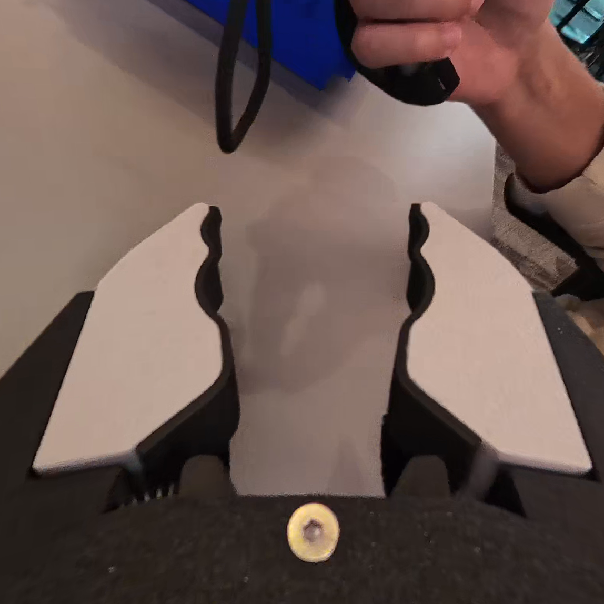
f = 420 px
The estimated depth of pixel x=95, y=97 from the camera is 10.2 inches.
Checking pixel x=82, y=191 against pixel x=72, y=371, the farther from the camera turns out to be pixel x=82, y=191.
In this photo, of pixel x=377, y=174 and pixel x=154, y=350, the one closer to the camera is pixel x=154, y=350.
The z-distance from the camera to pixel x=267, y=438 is 8.6 inches.
